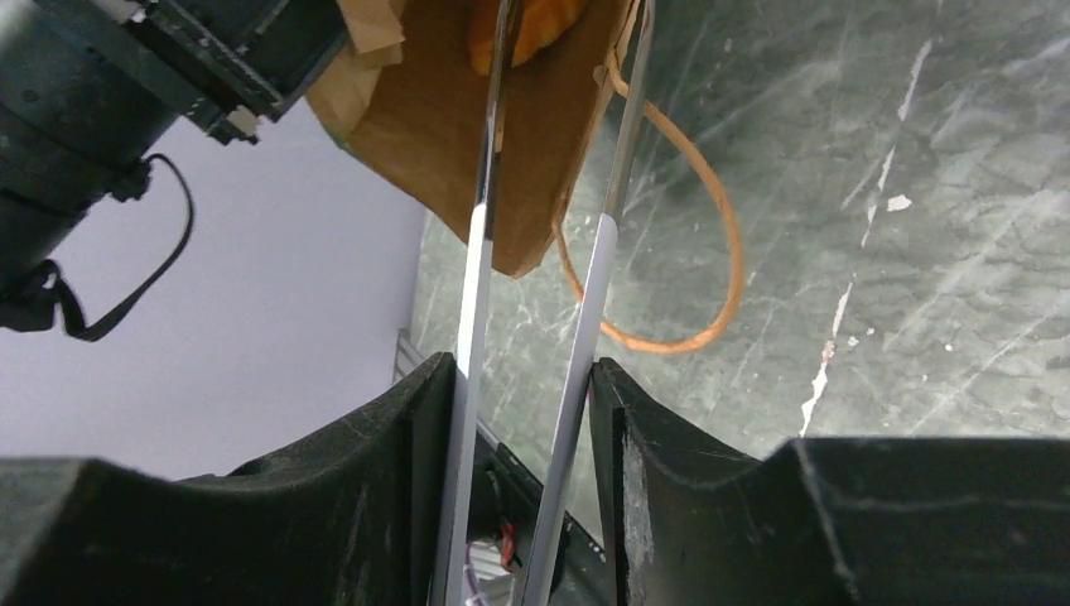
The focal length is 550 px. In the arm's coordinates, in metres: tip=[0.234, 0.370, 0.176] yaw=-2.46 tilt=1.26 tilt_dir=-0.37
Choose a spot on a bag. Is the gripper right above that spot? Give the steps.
Bag: pixel (406, 129)
Going straight down, the gripper lands at: (848, 364)
Gap right in the image: about -0.112 m
Gap up in the image: about 0.109 m
Image right, in the arm's axes = (cos(yaw), sin(yaw)) = (cos(-2.46), sin(-2.46)) = (-0.777, -0.630)
Image up, in the arm's axes = (-sin(yaw), cos(yaw)) = (0.630, -0.777)
Move = gap right * image right + gap up * image up = -0.112 * (-0.777, -0.630) + 0.109 * (0.630, -0.777) = (0.156, -0.014) m
Goal = tip + move = (0.234, 0.370) + (0.156, -0.014) = (0.390, 0.356) m
Distance to move = sqrt(0.156^2 + (-0.014)^2) = 0.157 m
Lined up (within 0.02 m)? 0.157 >= 0.02, so no
